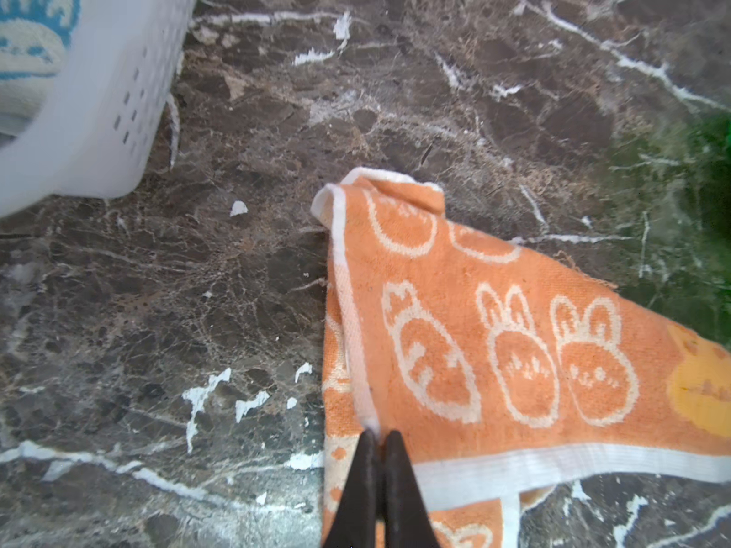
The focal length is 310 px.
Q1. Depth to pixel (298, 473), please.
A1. 7.3 inches.

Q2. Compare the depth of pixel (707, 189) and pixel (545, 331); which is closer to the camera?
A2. Pixel (545, 331).

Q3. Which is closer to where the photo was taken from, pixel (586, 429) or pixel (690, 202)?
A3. Pixel (586, 429).

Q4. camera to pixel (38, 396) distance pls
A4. 6.6 inches.

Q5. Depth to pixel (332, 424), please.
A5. 7.1 inches.

